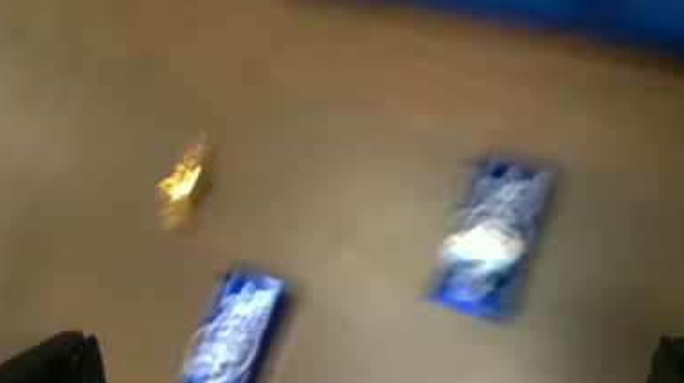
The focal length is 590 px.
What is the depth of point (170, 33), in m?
0.408
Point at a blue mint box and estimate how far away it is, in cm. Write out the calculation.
Position in the image: (227, 351)
Opposite edges: (194, 335), (264, 360)
Size in the image = √((264 - 194)² + (360 - 335)²) = 74 px
Physical size ≈ 4.2 cm
Depth = focal length × physical size / size in the image = 590 × 4.2 / 74 = 33.5 cm
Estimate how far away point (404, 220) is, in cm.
32.5
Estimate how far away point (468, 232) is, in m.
0.296
